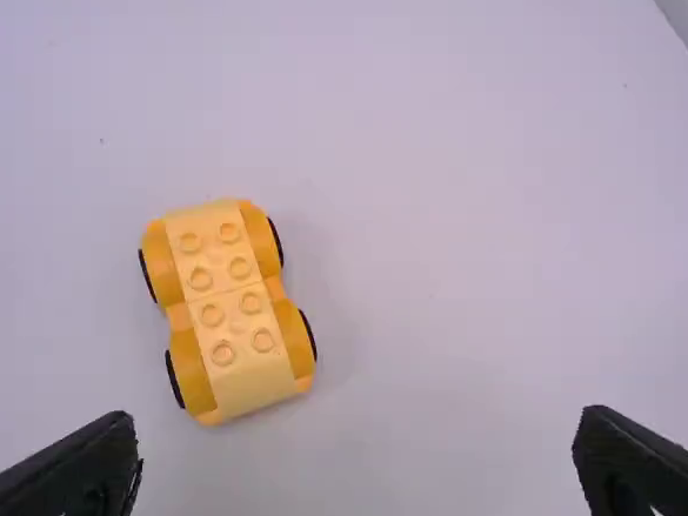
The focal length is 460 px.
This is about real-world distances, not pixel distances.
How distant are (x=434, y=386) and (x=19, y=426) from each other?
186mm

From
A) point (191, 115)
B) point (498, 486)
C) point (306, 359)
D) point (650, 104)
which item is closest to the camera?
point (306, 359)

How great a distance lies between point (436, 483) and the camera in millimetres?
216

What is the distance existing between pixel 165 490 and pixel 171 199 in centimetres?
13.7

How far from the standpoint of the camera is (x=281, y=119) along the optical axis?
10.57 inches

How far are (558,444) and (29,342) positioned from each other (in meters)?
0.259

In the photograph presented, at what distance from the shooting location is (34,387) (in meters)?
0.199

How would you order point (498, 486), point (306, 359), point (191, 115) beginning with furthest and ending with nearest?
point (191, 115)
point (498, 486)
point (306, 359)

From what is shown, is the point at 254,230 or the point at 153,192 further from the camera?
the point at 153,192

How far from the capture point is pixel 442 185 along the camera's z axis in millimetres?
275

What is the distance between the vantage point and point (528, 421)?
0.235 metres

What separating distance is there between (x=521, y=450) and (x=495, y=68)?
0.806 ft

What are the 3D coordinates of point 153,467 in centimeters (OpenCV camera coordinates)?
(-8.2, 9.0, 19.7)

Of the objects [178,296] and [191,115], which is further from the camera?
[191,115]

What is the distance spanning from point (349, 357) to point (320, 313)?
0.088 feet

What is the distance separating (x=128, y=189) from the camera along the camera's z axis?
236 mm

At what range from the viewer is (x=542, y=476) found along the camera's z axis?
0.227 metres

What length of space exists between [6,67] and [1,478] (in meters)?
0.256

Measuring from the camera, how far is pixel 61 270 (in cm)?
21.7

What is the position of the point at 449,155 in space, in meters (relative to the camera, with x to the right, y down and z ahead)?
(0.065, -0.063, 0.283)

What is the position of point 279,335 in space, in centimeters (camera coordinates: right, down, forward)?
(-2.6, 3.1, 18.7)

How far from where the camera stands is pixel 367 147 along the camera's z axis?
27.3 cm
